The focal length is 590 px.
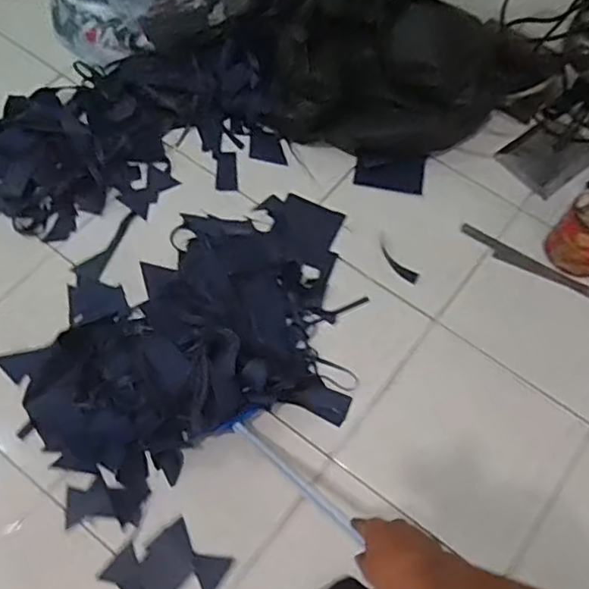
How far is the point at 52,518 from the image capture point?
109.6 cm

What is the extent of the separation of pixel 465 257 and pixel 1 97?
1210 millimetres

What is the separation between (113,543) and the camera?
107.8 cm

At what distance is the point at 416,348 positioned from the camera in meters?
1.30

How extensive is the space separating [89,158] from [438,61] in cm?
87.2

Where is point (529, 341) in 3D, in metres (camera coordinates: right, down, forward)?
(0.517, 0.105, 1.294)

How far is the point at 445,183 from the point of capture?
58.71 inches

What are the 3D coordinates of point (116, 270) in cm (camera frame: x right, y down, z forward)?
(-40.6, -5.2, 136.0)

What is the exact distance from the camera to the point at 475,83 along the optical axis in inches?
54.94

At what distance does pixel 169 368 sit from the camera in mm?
1114

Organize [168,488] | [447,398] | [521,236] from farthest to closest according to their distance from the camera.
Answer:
1. [521,236]
2. [447,398]
3. [168,488]

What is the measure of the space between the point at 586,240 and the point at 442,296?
1.079 feet

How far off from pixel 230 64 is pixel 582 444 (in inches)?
47.32

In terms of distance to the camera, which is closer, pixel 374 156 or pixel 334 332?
pixel 334 332

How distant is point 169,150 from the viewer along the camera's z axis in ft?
4.93

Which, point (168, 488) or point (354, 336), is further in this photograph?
point (354, 336)

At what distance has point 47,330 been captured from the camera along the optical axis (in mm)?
1271

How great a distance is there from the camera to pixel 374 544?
0.57 metres

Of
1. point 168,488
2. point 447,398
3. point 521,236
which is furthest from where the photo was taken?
point 521,236

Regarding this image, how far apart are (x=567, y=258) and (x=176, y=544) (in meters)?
1.06

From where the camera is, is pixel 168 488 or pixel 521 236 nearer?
pixel 168 488

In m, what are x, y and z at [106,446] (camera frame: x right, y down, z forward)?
(-0.374, 0.303, 1.155)

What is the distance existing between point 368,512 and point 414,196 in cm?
77.1
